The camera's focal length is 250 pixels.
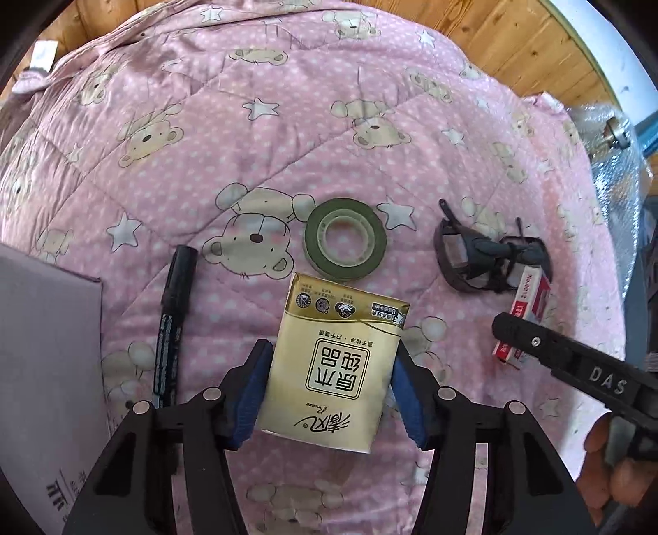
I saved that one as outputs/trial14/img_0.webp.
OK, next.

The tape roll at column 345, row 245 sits 144 millimeters from the camera.
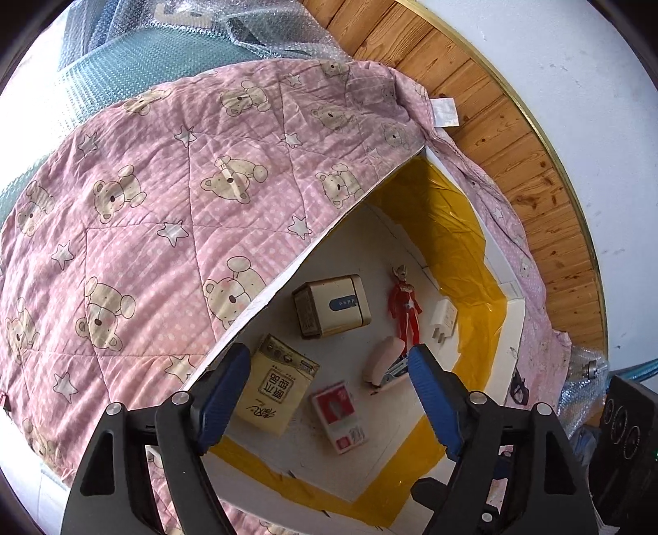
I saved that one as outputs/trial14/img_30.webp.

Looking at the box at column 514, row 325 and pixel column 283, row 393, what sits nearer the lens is pixel column 283, row 393.
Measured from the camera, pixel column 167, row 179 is 206 millimeters away.
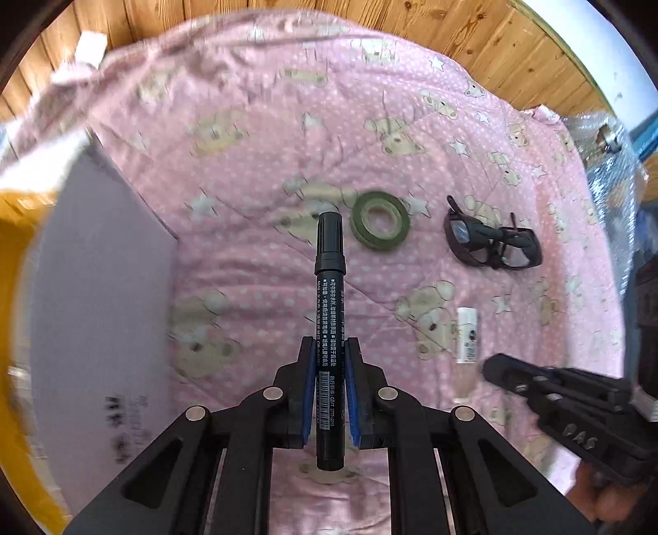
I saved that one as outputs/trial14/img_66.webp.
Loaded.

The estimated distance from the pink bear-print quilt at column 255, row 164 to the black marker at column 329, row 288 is 142 millimeters.
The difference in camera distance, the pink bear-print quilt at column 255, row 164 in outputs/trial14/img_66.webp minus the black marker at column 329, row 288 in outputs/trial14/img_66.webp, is 79 millimeters.
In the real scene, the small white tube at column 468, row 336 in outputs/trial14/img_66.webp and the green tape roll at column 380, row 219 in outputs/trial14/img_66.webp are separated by 125 millimeters, point to point.
